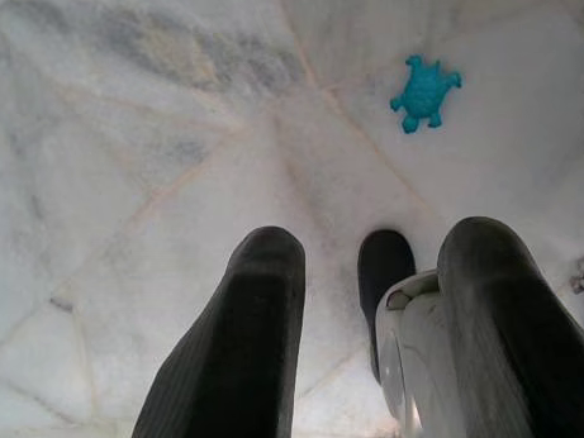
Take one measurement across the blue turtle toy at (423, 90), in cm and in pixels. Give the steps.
Actual size ≈ 9.1 cm
Opposite edges: (403, 130), (439, 62)
Apparent size = √((439 − 403)² + (130 − 62)²) = 77 px
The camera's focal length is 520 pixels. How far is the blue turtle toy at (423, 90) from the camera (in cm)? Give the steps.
Distance = focal length × actual size / apparent size = 520 × 9.1 / 77 = 61.5 cm
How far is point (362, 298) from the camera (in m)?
0.626
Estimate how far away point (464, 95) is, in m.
0.621
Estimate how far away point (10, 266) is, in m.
0.658
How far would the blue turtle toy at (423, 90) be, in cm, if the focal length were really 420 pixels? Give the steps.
Distance = focal length × actual size / apparent size = 420 × 9.1 / 77 = 49.6 cm
